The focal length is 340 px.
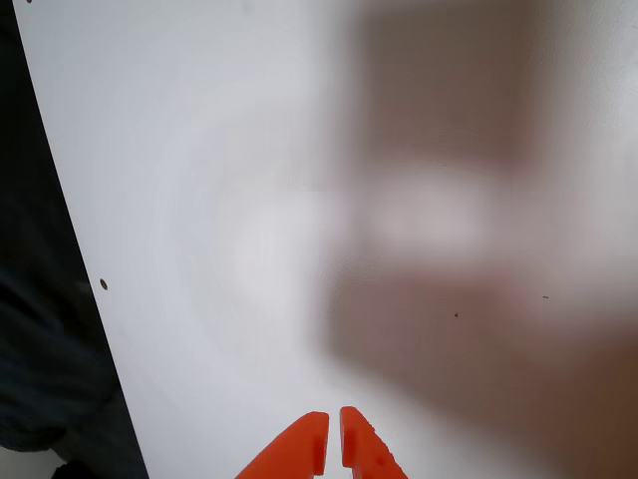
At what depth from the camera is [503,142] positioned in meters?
0.078

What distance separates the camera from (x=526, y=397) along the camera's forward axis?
0.099 meters

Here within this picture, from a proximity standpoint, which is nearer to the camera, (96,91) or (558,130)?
(558,130)

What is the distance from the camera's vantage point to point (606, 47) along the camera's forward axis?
2.52 inches

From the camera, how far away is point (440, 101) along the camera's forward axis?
82 mm

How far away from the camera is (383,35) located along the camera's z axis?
8.2 cm

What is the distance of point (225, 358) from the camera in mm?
168

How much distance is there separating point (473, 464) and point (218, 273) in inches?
4.60

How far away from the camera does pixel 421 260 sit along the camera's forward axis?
9.9 cm

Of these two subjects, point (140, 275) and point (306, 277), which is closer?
point (306, 277)

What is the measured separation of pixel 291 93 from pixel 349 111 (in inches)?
0.74

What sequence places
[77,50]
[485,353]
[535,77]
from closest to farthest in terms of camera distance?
[535,77] < [485,353] < [77,50]

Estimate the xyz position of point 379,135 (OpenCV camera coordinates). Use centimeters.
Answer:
(1.6, -2.9, 9.2)

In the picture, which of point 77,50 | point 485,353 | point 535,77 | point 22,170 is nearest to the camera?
point 535,77

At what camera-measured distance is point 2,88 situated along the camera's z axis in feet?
0.747

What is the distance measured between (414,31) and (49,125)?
0.178 m

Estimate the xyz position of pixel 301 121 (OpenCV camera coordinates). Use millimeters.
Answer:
(-5, -36, 101)

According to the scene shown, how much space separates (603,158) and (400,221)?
46 mm

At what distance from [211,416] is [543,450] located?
16.3 centimetres

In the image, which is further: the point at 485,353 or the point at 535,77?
the point at 485,353

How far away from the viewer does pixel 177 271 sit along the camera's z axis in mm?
160

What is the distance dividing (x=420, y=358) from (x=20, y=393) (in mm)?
473

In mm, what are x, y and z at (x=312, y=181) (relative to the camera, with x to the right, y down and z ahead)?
(-1, -20, 107)
